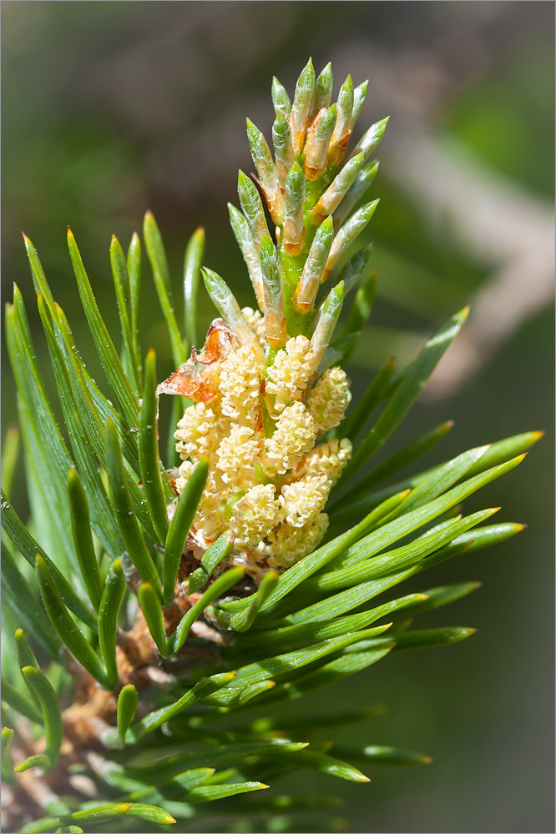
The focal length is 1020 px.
The Euclidean distance from the new growth bud seen at column 301, row 106 to the papery brown scale seen at column 189, row 384 measures 3.5 centimetres.
The new growth bud seen at column 301, row 106 has a depth from the camera of 11.7 centimetres.
Looking through the camera, the papery brown scale seen at column 189, row 384 is about 12.1 centimetres away.
The image puts the spot at pixel column 233, row 400 at a depth of 11.8 centimetres.
distance from the spot at pixel column 213, row 379 to the spot at pixel column 292, row 416 is roughly 1.2 centimetres
The distance from the camera to the spot at pixel column 213, row 379 is 12.2 centimetres.
